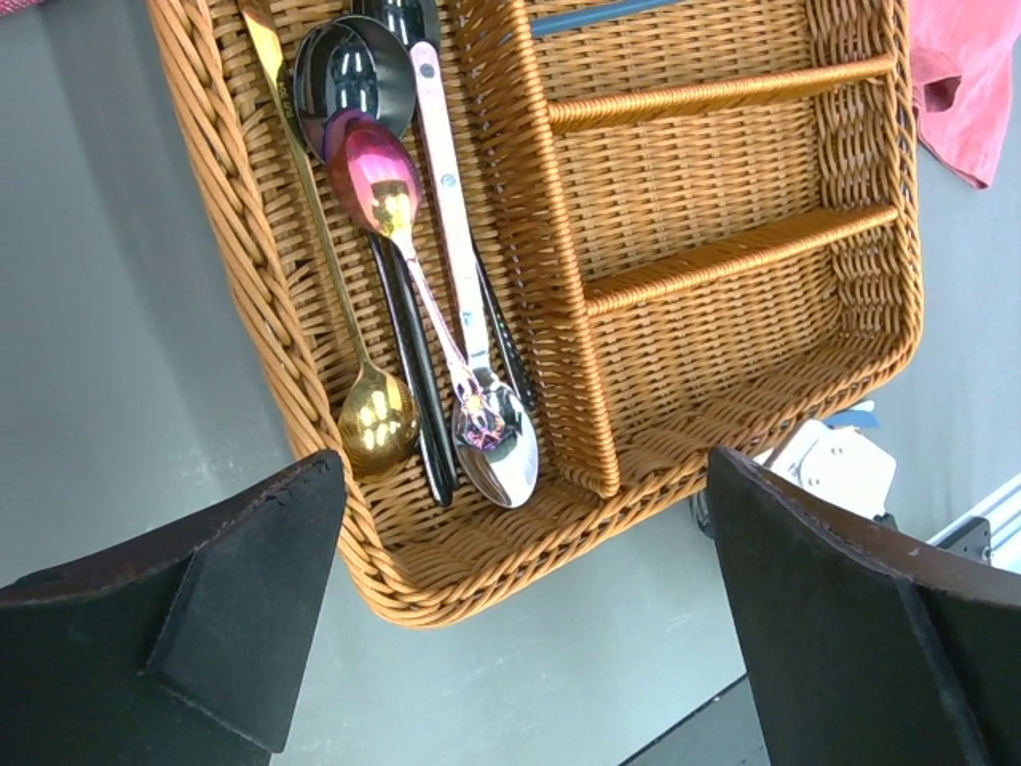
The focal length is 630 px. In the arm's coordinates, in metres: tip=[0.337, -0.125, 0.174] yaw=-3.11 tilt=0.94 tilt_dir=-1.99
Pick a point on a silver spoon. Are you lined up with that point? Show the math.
Silver spoon: pixel (498, 455)
Spot straight below the gripper: (361, 413)
Error right in the image ≈ 0.062 m
Error up in the image ≈ -0.022 m
Image right, in the arm's axes = (cos(yaw), sin(yaw)) = (cos(-3.11), sin(-3.11)) = (-1.000, -0.032)
Image up, in the arm's axes = (-sin(yaw), cos(yaw)) = (0.032, -1.000)
Move = error right × image right + error up × image up = 0.062 × (-1.000, -0.032) + (-0.022) × (0.032, -1.000) = (-0.063, 0.020) m
New position = tip + move = (0.337, -0.125) + (-0.063, 0.020) = (0.274, -0.105) m
Distance to move = √((-0.063)² + 0.020²) = 0.066 m
Lined up (within 0.02 m)? 0.066 ≥ 0.02, so no
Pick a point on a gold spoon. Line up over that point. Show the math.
Gold spoon: pixel (378, 418)
Spot straight below the gripper: (361, 413)
Error right in the image ≈ 0.008 m
Error up in the image ≈ -0.003 m
Image right, in the arm's axes = (cos(yaw), sin(yaw)) = (cos(-3.11), sin(-3.11)) = (-1.000, -0.032)
Image up, in the arm's axes = (-sin(yaw), cos(yaw)) = (0.032, -1.000)
Move = error right × image right + error up × image up = 0.008 × (-1.000, -0.032) + (-0.003) × (0.032, -1.000) = (-0.008, 0.003) m
New position = tip + move = (0.337, -0.125) + (-0.008, 0.003) = (0.329, -0.122) m
Distance to move = √((-0.008)² + 0.003²) = 0.009 m
Already lined up (within 0.02 m)? 0.009 < 0.02, so yes
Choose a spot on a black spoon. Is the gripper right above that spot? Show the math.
Black spoon: pixel (359, 72)
Spot straight below the gripper: (361, 413)
Error right in the image ≈ -0.006 m
Error up in the image ≈ 0.132 m
Image right, in the arm's axes = (cos(yaw), sin(yaw)) = (cos(-3.11), sin(-3.11)) = (-1.000, -0.032)
Image up, in the arm's axes = (-sin(yaw), cos(yaw)) = (0.032, -1.000)
Move = error right × image right + error up × image up = -0.006 × (-1.000, -0.032) + 0.132 × (0.032, -1.000) = (0.010, -0.132) m
New position = tip + move = (0.337, -0.125) + (0.010, -0.132) = (0.347, -0.257) m
Distance to move = √(0.010² + (-0.132)²) = 0.132 m
Lined up (within 0.02 m)? 0.132 ≥ 0.02, so no
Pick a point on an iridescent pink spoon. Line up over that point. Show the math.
Iridescent pink spoon: pixel (375, 176)
Spot straight below the gripper: (361, 413)
Error right in the image ≈ 0.003 m
Error up in the image ≈ 0.097 m
Image right, in the arm's axes = (cos(yaw), sin(yaw)) = (cos(-3.11), sin(-3.11)) = (-1.000, -0.032)
Image up, in the arm's axes = (-sin(yaw), cos(yaw)) = (0.032, -1.000)
Move = error right × image right + error up × image up = 0.003 × (-1.000, -0.032) + 0.097 × (0.032, -1.000) = (0.000, -0.097) m
New position = tip + move = (0.337, -0.125) + (0.000, -0.097) = (0.337, -0.222) m
Distance to move = √(0.000² + (-0.097)²) = 0.097 m
Already lined up (within 0.02 m)? 0.097 ≥ 0.02, so no
